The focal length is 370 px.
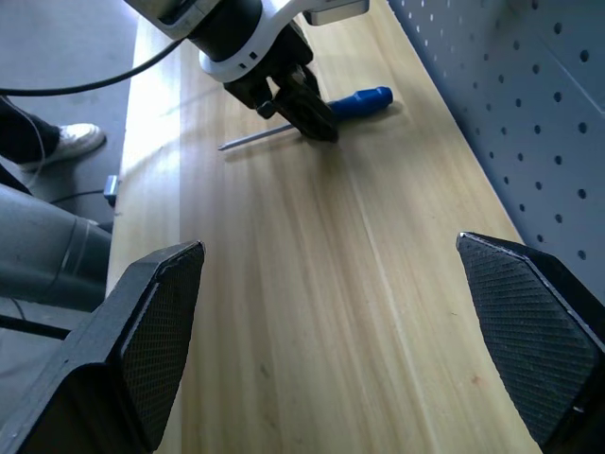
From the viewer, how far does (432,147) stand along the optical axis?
304 millimetres

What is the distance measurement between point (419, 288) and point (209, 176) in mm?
183

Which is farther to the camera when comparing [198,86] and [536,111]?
[198,86]

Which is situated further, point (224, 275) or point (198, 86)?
point (198, 86)

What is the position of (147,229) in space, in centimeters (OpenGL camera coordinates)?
(-11.2, -0.4, -28.1)

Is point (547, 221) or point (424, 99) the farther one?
point (424, 99)

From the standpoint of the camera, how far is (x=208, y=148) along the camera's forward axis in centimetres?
32.2

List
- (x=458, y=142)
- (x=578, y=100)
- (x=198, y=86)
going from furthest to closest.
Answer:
(x=198, y=86) → (x=458, y=142) → (x=578, y=100)

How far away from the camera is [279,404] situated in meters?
0.211

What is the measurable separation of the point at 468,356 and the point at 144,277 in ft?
0.673

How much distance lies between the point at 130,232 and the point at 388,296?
194 millimetres

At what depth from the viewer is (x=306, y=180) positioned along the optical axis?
11.65 inches

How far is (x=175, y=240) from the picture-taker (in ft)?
0.899

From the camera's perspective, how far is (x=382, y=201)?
0.279 m

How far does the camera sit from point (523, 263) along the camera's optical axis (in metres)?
0.075

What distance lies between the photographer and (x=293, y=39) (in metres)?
0.253

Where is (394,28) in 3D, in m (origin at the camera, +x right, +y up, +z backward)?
(0.105, 0.207, -0.393)

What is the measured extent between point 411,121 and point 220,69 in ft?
0.548

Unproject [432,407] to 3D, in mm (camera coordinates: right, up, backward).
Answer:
(76, -102, -204)

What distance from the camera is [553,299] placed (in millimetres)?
67

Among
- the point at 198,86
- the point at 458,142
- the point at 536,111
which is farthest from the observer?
the point at 198,86

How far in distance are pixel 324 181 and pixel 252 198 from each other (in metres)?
0.058

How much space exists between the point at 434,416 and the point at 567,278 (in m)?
0.164
